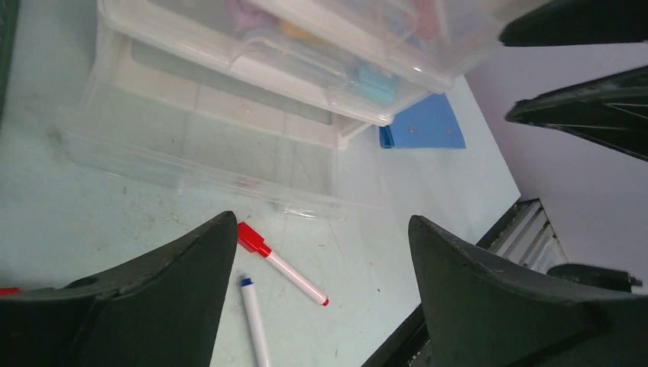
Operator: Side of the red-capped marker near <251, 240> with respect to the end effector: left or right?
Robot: Left for the red-capped marker near <251, 240>.
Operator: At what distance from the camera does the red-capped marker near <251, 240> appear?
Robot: Somewhere near 26.2 centimeters.
